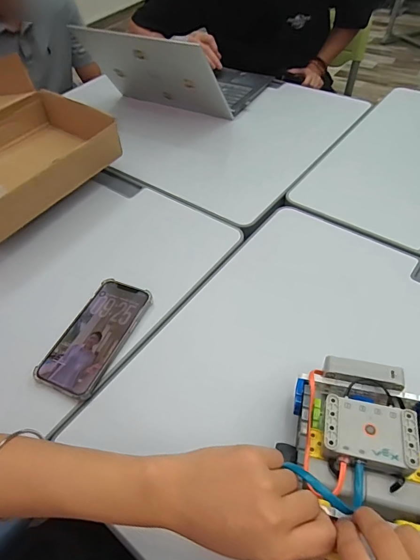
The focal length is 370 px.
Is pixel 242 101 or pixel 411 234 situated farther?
pixel 242 101

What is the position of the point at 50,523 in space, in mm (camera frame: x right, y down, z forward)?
(-248, 378, 580)

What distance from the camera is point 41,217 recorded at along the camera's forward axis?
60.4cm

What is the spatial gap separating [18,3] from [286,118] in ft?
2.995

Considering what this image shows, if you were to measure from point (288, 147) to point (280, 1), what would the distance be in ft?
1.668

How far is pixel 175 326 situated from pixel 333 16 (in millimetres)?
1174

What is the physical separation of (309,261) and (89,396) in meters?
0.359

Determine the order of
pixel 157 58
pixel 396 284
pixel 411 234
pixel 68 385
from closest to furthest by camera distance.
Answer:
pixel 68 385 → pixel 396 284 → pixel 411 234 → pixel 157 58

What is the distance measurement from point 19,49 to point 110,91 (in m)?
0.497

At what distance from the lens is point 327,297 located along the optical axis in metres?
0.545

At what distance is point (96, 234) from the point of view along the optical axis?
2.048 feet

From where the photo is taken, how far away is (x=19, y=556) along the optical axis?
54.0cm

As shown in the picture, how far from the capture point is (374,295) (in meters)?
0.524

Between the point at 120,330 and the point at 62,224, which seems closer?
the point at 120,330

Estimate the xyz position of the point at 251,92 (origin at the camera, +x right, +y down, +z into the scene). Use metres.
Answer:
(0.099, -0.447, 0.890)

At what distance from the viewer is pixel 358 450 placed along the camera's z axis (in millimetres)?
312

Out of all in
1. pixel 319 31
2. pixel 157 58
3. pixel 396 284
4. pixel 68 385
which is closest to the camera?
pixel 68 385

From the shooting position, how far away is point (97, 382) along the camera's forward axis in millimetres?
446

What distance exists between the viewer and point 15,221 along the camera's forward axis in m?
0.569

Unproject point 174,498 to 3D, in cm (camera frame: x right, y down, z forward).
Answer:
(-2.5, 15.3, 26.2)

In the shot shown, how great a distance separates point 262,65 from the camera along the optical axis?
1112 mm

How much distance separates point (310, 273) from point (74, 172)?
0.412m

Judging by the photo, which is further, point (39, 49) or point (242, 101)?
point (39, 49)
